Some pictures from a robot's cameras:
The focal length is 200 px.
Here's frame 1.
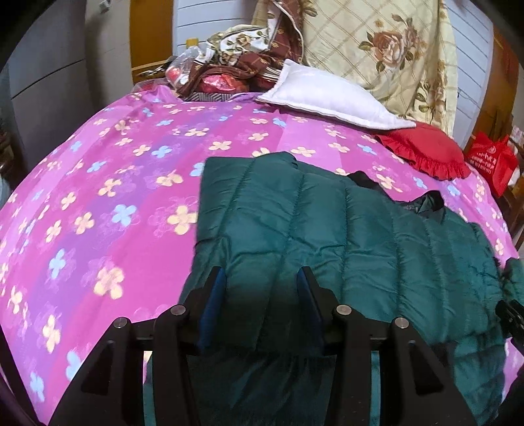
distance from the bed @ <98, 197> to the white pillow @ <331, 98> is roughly 21.8 inches
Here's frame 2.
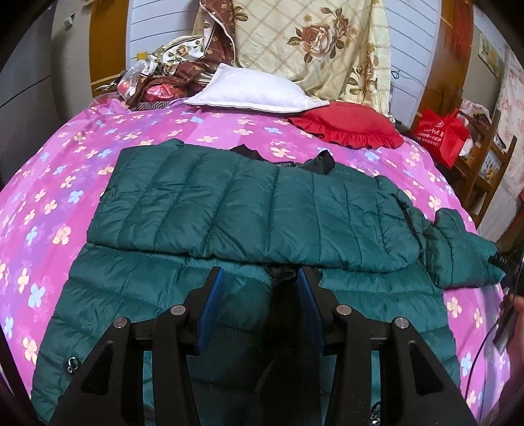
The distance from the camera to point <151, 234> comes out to 6.5 inches.
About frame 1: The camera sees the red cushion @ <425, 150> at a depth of 13.9 inches.
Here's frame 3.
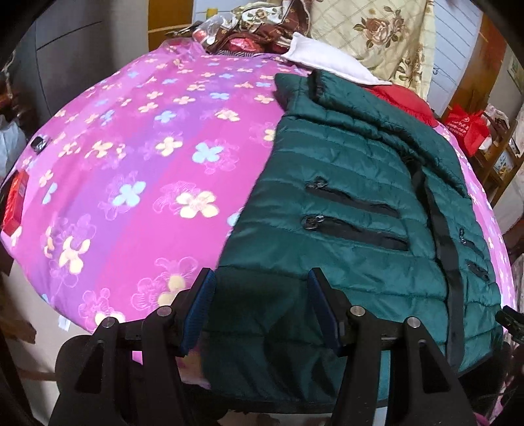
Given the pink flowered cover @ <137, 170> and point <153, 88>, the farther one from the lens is point <153, 88>.
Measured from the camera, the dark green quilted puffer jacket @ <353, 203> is 7.4 inches away.
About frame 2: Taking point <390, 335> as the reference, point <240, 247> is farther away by 4.1 inches.
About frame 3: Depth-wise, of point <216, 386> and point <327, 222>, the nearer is point <216, 386>.
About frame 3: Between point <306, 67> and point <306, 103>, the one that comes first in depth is point <306, 103>.
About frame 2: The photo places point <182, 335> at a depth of 2.6 inches.
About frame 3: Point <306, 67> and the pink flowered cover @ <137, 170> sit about 27.3 inches from each other.
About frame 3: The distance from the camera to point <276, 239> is 5.7 inches.
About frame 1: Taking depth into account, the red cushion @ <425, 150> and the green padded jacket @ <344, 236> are 17.2 inches apart.
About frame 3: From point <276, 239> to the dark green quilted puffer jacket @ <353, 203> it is 3.8 inches.
